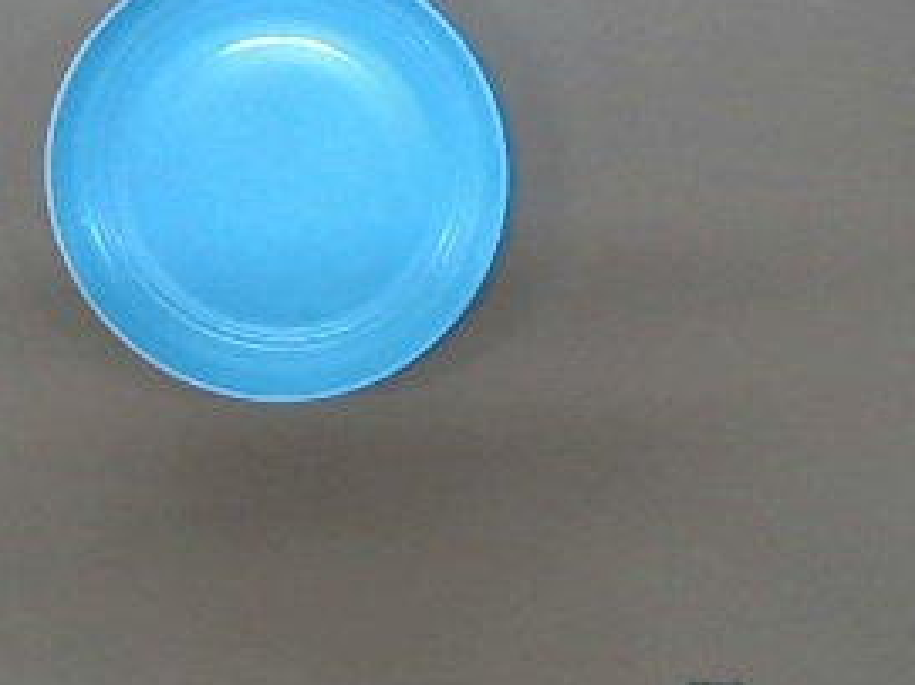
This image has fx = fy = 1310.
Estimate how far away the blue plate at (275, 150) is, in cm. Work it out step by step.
Physical size ~ 19.5 cm
Opposite edges: (48, 173), (504, 173)
Size in pixels = 504 - 48 = 456 px
Depth = focal length * physical size / size in pixels = 1310 * 19.5 / 456 = 56.0 cm
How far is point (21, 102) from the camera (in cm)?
57.6
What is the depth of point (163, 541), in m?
0.613
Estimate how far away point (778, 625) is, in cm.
61.7
